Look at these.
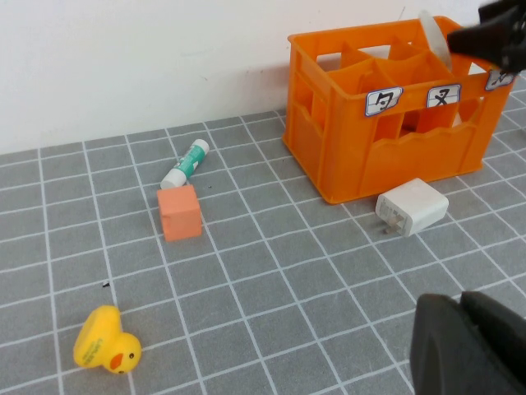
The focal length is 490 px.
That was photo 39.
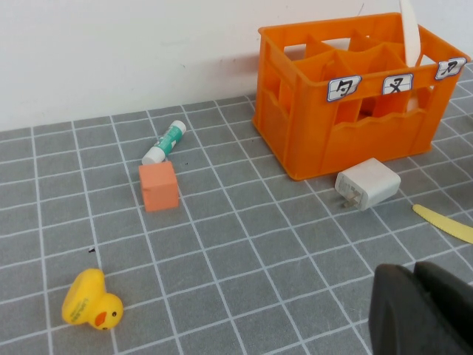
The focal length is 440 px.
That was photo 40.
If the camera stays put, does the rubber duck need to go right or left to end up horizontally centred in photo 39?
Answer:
right
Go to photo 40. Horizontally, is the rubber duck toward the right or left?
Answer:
left
